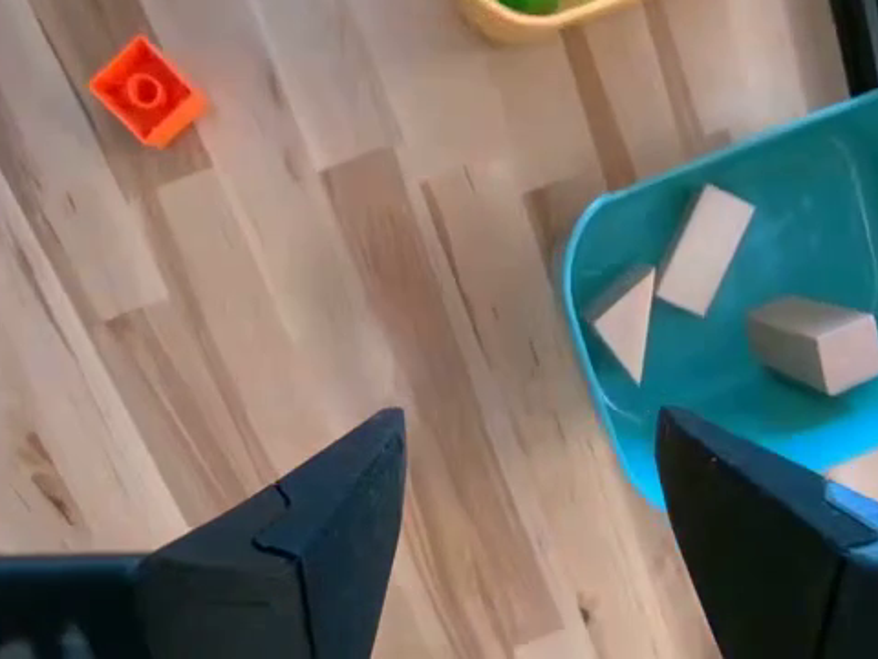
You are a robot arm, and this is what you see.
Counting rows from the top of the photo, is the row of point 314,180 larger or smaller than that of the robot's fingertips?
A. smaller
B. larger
A. smaller
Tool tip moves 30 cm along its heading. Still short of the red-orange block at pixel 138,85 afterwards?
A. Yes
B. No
B. No
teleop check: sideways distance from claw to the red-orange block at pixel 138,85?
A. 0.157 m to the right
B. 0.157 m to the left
B. 0.157 m to the left
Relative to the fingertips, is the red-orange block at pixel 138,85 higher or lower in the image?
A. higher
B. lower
A. higher
